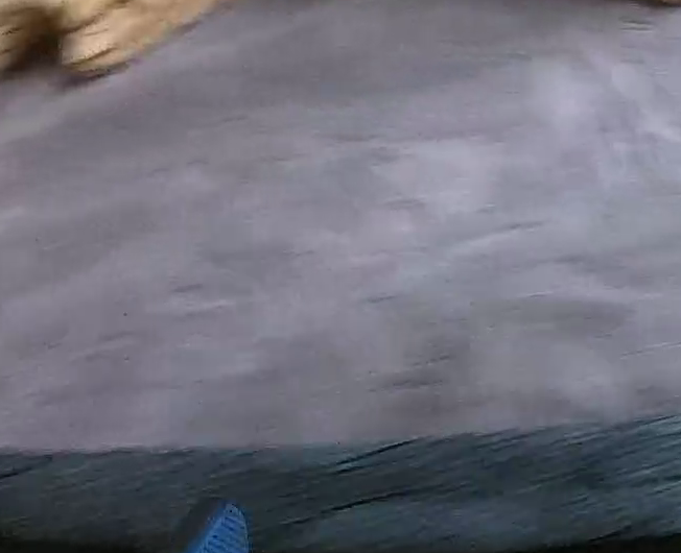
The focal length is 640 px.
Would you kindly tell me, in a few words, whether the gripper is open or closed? Can't tell from this view
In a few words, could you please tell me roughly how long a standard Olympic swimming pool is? 50 metres
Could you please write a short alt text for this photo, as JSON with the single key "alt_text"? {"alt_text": "Motion-blurred close view of a broad greyish surface with a dark band along the bottom"}
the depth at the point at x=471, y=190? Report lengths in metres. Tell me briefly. Approximately 0.208 meters.
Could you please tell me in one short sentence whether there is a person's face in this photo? No, there is no face to be seen in this photo.
